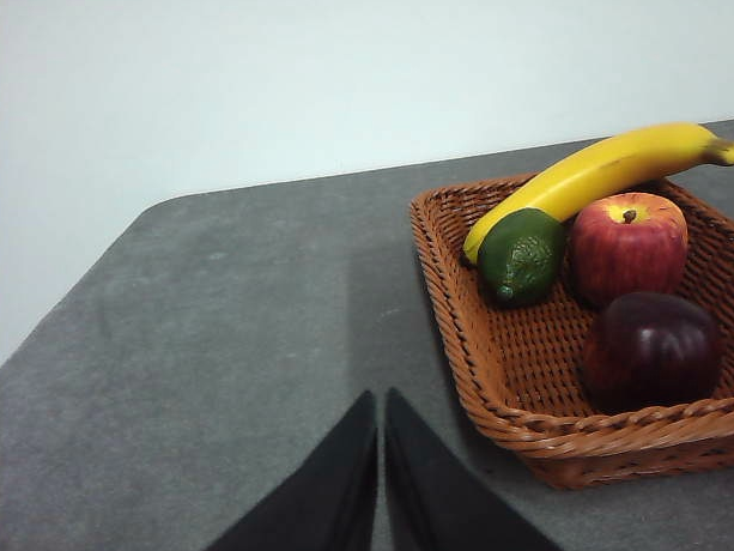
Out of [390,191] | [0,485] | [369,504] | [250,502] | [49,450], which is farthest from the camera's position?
[390,191]

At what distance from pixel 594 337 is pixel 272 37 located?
0.535 metres

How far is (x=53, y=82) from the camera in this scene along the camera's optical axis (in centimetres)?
65.7

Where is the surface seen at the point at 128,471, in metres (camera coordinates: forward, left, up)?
(0.303, 0.130, -0.107)

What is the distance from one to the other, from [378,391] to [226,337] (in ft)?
0.452

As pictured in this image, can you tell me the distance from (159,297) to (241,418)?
0.194 meters

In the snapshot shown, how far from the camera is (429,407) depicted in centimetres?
31.3

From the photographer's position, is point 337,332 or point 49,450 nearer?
point 49,450

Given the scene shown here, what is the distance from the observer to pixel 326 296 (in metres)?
0.442

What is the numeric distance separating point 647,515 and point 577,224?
0.571ft

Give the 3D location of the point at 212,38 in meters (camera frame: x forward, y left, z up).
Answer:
(0.644, 0.180, 0.277)

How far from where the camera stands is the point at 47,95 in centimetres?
66.3

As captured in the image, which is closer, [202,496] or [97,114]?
[202,496]

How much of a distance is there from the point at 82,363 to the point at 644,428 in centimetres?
37.1

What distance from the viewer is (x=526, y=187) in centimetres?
41.8

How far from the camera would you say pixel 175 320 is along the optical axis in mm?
441

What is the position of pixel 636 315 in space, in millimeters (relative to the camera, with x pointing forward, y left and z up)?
(255, -127, -19)

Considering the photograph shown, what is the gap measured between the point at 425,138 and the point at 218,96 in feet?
0.862

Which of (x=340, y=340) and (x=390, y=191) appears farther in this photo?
(x=390, y=191)

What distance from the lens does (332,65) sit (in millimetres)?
660

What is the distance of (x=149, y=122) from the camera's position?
2.239 ft

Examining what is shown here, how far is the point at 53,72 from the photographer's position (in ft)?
2.142

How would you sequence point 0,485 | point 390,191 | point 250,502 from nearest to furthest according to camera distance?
point 250,502 < point 0,485 < point 390,191
